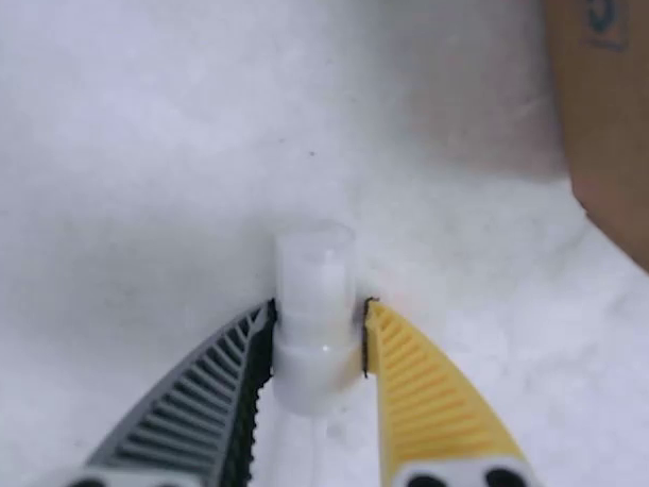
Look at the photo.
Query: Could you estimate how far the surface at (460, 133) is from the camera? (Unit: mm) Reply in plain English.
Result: The surface at (460, 133) lies at roughly 105 mm from the camera.
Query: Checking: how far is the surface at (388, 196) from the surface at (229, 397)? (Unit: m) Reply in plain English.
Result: The surface at (388, 196) and the surface at (229, 397) are 0.055 m apart.
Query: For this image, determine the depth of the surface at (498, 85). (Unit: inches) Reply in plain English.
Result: The distance from the camera to the surface at (498, 85) is 4.0 in.
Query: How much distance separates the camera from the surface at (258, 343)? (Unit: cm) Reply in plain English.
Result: The range from the camera to the surface at (258, 343) is 11.0 cm.
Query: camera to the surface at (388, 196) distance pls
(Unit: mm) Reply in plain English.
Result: The camera sees the surface at (388, 196) at a depth of 111 mm.
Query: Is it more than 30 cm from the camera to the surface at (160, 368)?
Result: No
